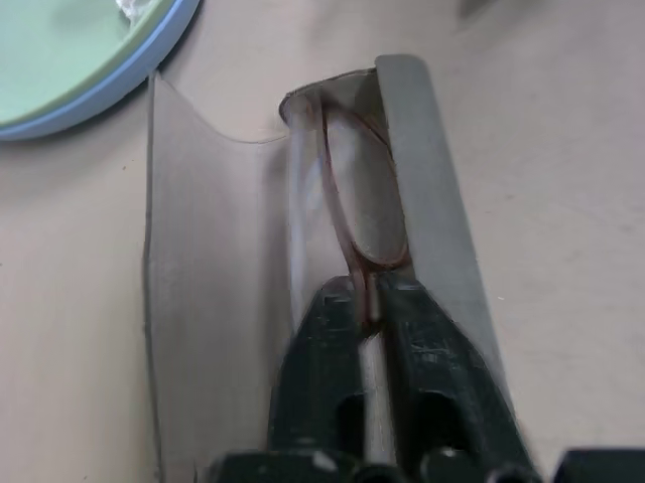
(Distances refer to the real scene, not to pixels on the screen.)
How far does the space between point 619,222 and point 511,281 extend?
42mm

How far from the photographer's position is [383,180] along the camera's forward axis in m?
0.139

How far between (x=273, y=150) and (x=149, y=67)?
0.255ft

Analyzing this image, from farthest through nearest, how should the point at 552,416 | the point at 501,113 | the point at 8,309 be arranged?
the point at 8,309, the point at 501,113, the point at 552,416

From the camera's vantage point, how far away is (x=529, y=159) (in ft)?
0.476

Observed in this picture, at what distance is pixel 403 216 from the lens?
0.397 ft

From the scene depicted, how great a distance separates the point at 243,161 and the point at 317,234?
55 millimetres

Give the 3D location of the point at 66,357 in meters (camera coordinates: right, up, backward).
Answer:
(-0.110, -0.049, -0.169)

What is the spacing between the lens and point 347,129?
0.474ft

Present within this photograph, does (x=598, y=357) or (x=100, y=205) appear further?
(x=100, y=205)

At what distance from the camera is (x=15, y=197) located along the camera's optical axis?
0.194 meters

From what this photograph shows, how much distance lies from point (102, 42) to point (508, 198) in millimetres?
205

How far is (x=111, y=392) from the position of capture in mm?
161

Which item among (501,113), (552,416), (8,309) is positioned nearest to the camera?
(552,416)

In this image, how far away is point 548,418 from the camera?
4.98 inches

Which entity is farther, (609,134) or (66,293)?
(66,293)

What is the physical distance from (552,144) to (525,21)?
0.055m

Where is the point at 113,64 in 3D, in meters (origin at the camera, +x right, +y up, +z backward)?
(-0.093, 0.080, -0.174)

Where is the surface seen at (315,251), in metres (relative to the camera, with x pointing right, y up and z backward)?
(-0.002, -0.002, -0.134)

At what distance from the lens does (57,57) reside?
0.203m

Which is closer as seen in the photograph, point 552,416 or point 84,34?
point 552,416

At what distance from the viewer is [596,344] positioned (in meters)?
0.128

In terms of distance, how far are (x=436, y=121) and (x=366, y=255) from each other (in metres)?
0.048
